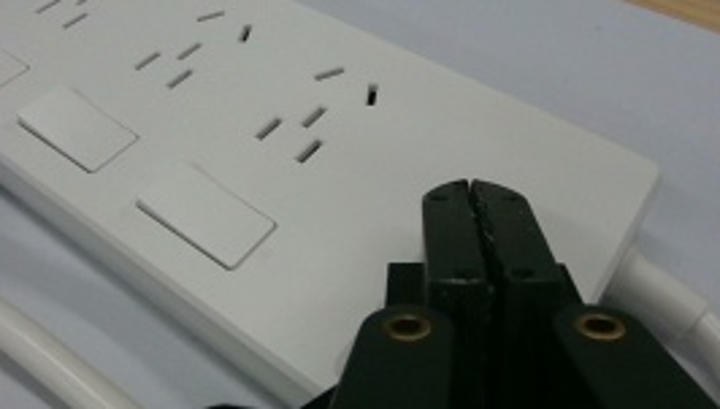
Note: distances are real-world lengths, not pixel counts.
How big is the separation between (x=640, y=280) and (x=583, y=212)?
0.021m

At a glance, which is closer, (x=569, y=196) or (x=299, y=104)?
(x=569, y=196)

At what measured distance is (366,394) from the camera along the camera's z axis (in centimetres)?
6.1

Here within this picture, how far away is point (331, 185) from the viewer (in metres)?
0.130

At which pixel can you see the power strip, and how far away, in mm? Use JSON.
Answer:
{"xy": [239, 136], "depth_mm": 141}

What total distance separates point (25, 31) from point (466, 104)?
125 mm

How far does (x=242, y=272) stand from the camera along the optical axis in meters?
0.119

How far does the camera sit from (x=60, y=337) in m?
0.142

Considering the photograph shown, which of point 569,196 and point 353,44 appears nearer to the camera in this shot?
point 569,196

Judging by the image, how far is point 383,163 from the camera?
132mm

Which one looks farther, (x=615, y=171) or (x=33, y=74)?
(x=33, y=74)

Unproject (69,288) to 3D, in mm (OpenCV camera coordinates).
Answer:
(-70, 20, 150)

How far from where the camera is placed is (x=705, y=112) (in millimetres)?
169

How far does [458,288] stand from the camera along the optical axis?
7.7cm

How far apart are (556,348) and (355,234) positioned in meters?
0.059

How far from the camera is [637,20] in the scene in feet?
0.646

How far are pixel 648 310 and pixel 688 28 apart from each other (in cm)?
12.0

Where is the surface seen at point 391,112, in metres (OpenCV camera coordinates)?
(0.008, -0.022, 0.142)
